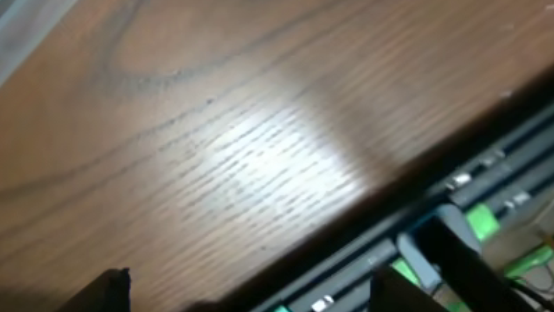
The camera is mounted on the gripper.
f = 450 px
- the spot at [228, 85] z-depth (centimeters): 26
- distant one of the spot at [157, 53], the spot at [419, 251]: spot at [419, 251]
- the spot at [454, 289] depth (centimeters): 27
